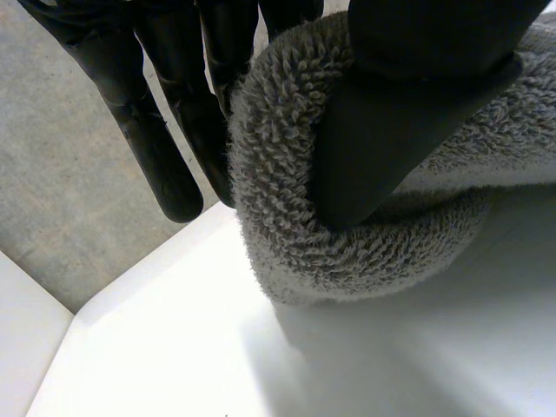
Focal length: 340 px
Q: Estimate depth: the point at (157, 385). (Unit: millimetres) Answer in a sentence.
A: The point at (157, 385) has a depth from the camera of 307 mm.
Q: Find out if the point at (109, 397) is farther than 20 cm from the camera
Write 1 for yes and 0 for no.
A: 1
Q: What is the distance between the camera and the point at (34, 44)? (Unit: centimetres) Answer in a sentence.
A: Relative to the camera, the point at (34, 44) sits at a depth of 55.5 cm.
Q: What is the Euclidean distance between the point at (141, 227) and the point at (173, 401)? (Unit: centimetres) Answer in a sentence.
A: The vector from the point at (141, 227) to the point at (173, 401) has a length of 45.2 cm.
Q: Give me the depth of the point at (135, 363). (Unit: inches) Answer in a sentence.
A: The point at (135, 363) sits 14.3 in from the camera.
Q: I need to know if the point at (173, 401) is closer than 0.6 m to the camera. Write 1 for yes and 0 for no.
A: 1
